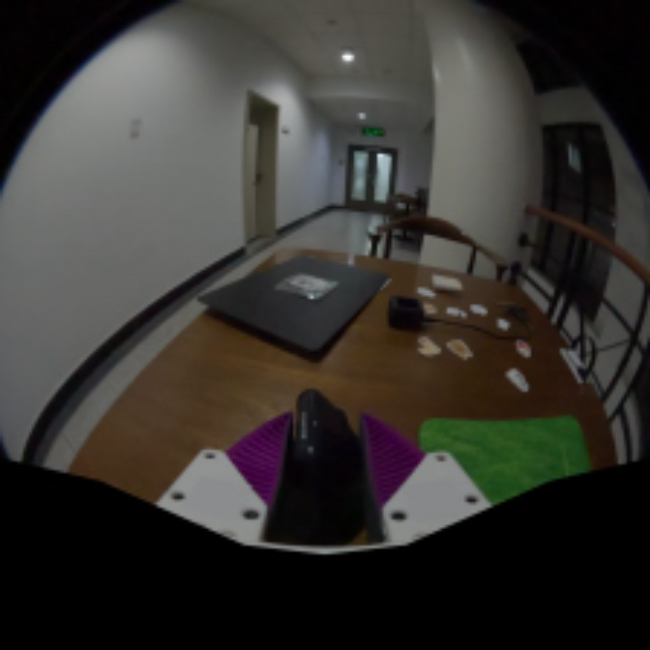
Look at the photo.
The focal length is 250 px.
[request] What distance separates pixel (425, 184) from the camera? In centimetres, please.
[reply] 527.0
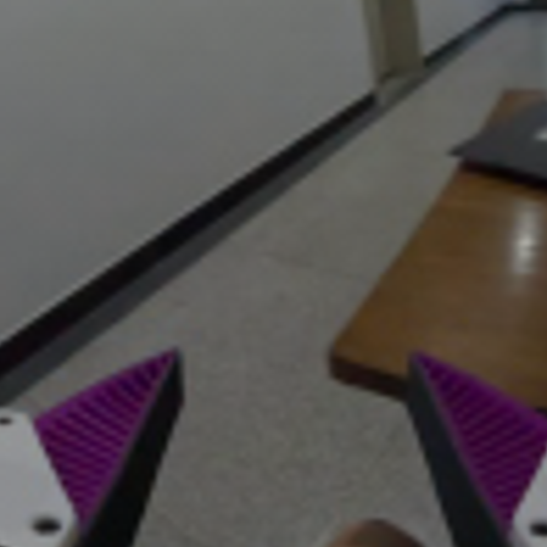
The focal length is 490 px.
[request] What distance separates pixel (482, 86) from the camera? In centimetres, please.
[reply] 306.1
